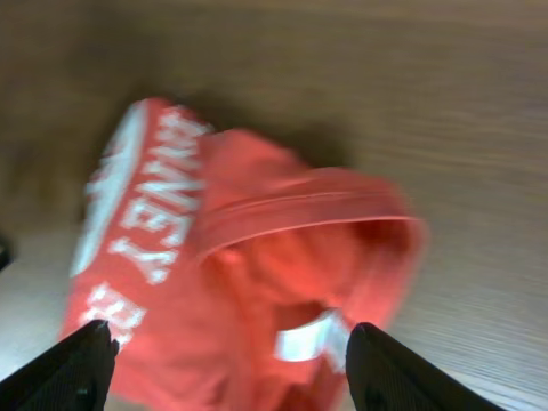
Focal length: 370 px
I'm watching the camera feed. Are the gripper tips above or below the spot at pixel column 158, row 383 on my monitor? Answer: Above.
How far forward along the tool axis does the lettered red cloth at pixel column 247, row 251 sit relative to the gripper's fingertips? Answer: 5.0 in.
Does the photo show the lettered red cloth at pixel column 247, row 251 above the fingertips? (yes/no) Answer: Yes.
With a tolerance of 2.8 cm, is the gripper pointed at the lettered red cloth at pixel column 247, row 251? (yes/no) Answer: No.
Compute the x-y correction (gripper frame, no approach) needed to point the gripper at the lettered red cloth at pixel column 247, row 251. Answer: 0.4 in right, 2.0 in down.
